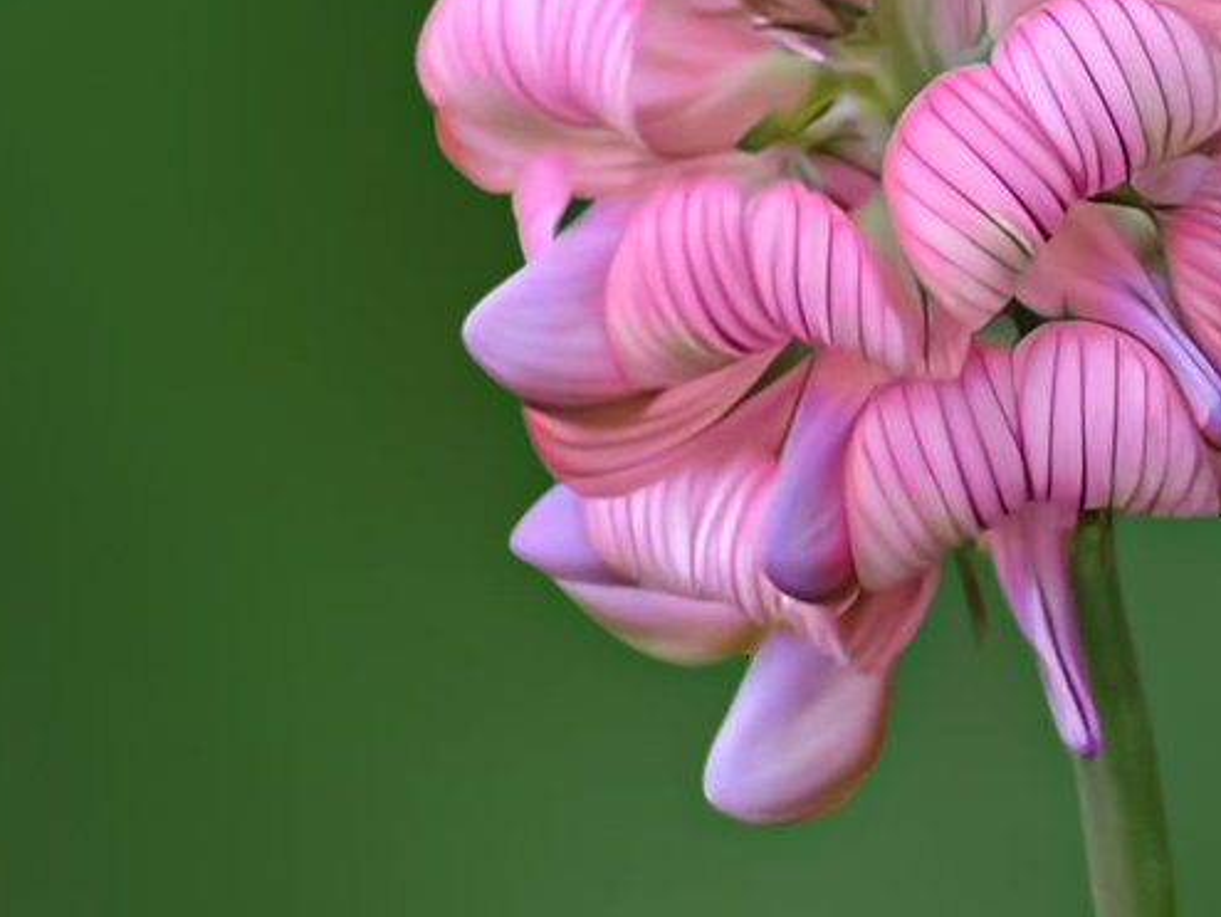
I need to know if point (992,223) is closer than 300 mm to the camera.
=> yes
What's the camera's distance to the flower cluster near (816,6)?
=> 124 mm
At what distance from the camera does the striped petal near (594,58) appear?
=> 125 mm
